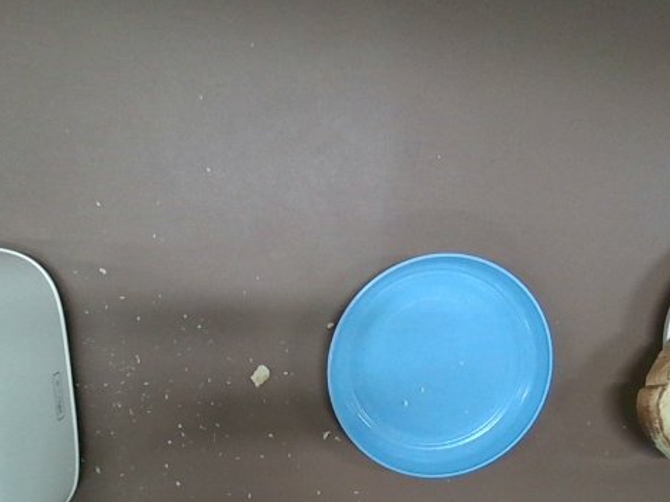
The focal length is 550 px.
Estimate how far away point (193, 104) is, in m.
0.442
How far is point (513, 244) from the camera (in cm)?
48.6
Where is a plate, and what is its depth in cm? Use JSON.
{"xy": [441, 352], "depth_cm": 48.8}
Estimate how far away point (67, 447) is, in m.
0.441
